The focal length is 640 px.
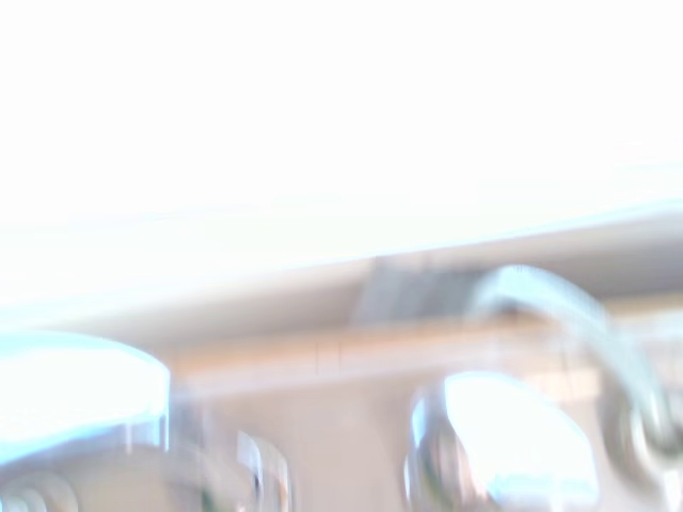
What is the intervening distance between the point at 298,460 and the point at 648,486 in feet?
0.546

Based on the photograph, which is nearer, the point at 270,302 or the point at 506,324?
the point at 506,324

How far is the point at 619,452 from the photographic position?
0.305 metres

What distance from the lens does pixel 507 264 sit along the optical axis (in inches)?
20.65

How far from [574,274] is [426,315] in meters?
0.126

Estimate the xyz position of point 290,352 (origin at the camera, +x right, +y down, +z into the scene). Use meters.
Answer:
(-0.032, 0.051, 0.348)

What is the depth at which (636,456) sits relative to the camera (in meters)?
0.297

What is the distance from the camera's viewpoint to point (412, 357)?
34.1cm

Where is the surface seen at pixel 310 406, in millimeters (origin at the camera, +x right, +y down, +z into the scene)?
(-21, 77, 332)

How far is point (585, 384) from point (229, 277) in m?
0.291

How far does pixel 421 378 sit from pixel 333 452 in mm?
59

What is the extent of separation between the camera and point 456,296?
51.5cm

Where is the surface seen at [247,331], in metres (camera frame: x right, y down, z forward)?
(-0.088, 0.061, 0.542)

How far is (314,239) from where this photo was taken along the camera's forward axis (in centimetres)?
48.5

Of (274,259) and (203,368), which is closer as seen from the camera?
(203,368)

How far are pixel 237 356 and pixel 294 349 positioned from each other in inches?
1.24

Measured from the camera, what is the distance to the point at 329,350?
1.136 ft

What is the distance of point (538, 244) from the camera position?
1.733ft

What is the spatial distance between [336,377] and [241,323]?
0.715 ft

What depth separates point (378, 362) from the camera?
0.342 m

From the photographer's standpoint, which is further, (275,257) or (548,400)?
(275,257)
